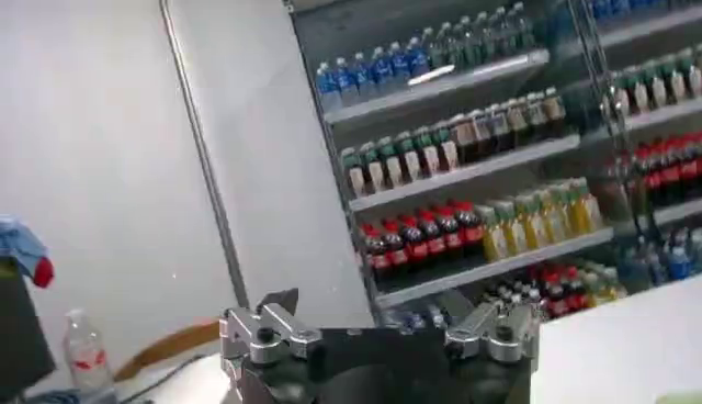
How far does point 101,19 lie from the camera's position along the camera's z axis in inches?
73.09

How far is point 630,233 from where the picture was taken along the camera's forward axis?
1.25 meters

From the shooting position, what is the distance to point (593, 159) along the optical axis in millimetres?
1309

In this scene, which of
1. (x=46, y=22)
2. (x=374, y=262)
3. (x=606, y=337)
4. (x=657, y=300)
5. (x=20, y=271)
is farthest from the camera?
(x=46, y=22)

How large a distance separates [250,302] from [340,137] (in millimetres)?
961

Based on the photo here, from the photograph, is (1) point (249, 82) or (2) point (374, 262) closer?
(2) point (374, 262)

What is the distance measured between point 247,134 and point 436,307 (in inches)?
48.97

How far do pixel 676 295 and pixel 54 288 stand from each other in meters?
2.40

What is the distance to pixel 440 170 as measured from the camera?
1.35m

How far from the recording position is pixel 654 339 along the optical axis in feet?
1.47

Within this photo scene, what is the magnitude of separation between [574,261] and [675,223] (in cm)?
44.7

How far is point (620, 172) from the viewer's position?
121.8 cm

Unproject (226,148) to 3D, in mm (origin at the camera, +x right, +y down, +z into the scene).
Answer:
(-647, -298, 1863)

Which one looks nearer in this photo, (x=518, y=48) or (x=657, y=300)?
(x=657, y=300)

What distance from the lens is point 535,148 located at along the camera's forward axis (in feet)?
4.29

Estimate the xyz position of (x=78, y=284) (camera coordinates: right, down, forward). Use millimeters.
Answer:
(-1405, 401, 1842)

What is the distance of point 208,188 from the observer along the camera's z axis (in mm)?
1845

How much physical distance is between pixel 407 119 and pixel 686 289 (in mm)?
1176

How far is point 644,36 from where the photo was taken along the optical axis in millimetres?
1429

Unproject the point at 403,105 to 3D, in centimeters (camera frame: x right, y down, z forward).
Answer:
(20.7, -40.9, 147.2)

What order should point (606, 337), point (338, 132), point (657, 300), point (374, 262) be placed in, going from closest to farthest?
point (606, 337)
point (657, 300)
point (374, 262)
point (338, 132)

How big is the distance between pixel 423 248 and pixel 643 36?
1220mm
